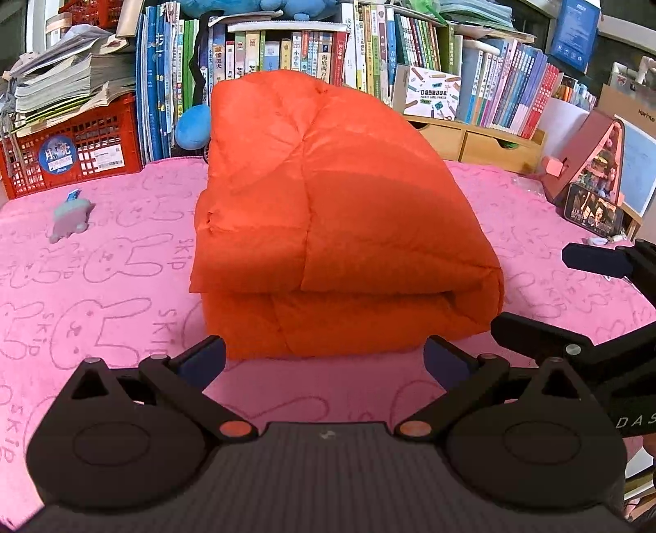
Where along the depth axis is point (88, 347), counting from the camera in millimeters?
Approx. 185 mm.
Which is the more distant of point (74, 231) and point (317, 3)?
Point (317, 3).
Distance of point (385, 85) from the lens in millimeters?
Approx. 510 mm.
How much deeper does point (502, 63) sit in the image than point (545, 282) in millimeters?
Approx. 146 mm.
